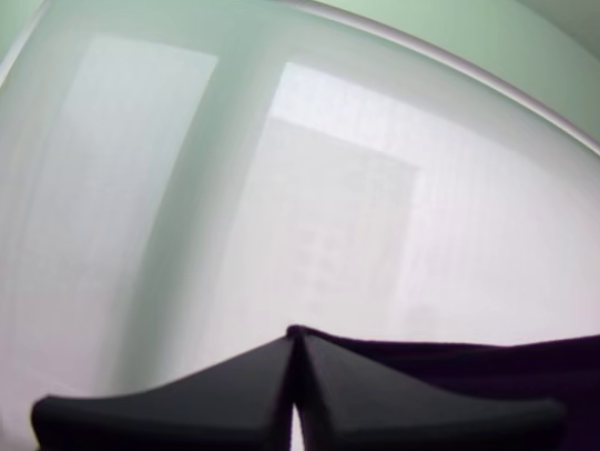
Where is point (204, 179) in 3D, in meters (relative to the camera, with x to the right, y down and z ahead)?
(-0.168, -0.082, 0.660)

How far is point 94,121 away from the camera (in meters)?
0.65

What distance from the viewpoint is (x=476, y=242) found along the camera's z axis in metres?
0.71

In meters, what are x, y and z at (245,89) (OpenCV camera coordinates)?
(-0.104, -0.263, 0.703)

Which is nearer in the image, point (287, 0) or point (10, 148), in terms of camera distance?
point (10, 148)

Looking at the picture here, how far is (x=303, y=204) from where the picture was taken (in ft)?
2.22

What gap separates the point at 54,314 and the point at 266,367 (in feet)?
2.20

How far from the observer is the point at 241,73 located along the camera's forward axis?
0.71 m

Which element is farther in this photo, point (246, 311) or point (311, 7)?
point (311, 7)

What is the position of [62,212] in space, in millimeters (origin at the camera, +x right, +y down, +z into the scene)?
(-435, -28, 606)

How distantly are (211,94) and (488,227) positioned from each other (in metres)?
0.61

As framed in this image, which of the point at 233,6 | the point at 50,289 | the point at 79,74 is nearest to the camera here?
the point at 50,289

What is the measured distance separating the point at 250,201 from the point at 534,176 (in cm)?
64.9

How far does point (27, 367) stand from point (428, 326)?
75.9 centimetres

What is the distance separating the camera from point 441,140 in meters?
0.75

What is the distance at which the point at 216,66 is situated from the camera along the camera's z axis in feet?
2.31

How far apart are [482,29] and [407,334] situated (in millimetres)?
778

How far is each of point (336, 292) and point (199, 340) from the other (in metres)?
0.25

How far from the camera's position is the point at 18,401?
20.39 inches

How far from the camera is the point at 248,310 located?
0.63 meters

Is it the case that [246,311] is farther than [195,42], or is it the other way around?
[195,42]

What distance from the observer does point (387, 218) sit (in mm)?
696

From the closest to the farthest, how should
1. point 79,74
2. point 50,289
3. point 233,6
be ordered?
point 50,289 → point 79,74 → point 233,6
